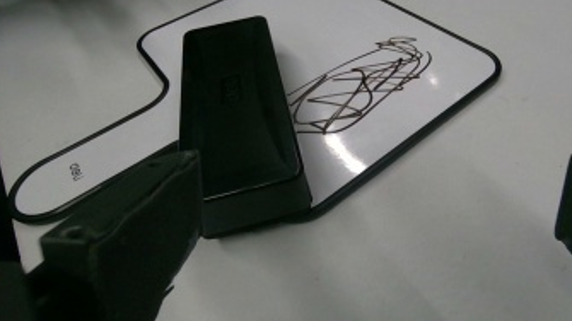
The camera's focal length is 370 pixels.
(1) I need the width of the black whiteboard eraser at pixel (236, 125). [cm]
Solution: 4.8 cm.
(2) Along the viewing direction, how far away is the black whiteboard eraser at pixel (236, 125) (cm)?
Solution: 16.1 cm.
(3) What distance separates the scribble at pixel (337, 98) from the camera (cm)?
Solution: 21.0 cm.
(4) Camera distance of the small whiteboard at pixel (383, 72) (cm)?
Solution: 22.2 cm.
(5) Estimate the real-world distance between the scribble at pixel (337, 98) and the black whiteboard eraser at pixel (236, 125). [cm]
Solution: 6.7 cm.
